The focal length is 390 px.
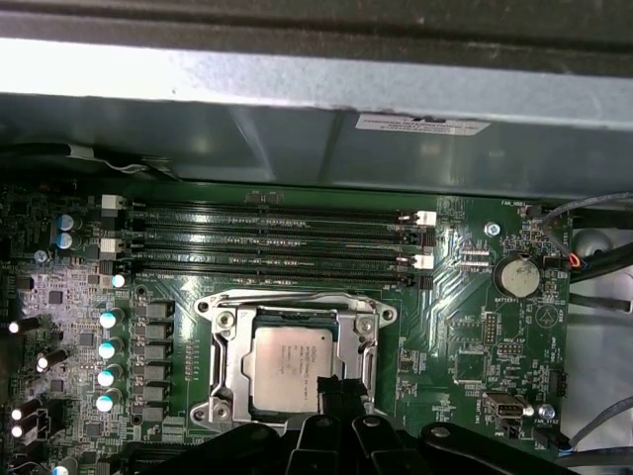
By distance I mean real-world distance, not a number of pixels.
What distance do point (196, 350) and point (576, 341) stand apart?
0.210 m

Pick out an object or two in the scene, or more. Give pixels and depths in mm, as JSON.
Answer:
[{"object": "cpu cover", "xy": [295, 319], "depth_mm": 197}, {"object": "round coin battery", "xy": [518, 275], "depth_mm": 198}]

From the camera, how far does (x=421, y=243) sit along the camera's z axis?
0.614ft

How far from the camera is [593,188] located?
16.8 cm

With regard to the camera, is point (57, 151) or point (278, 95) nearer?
point (278, 95)

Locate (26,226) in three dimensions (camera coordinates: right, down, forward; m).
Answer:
(-0.147, -0.008, 0.195)

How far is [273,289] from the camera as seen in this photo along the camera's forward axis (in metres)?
0.199

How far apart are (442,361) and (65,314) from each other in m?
0.195

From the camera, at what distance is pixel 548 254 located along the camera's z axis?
0.204m

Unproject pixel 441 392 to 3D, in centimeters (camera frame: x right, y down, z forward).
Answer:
(6.5, 7.8, 20.3)

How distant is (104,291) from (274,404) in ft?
0.338

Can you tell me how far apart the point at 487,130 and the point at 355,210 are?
0.355ft

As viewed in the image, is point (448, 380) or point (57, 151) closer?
point (57, 151)

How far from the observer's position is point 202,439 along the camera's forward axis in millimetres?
200

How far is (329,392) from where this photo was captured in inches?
5.53

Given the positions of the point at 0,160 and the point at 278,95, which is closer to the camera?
the point at 278,95

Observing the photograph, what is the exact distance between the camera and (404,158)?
0.132 meters

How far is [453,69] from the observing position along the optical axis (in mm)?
51
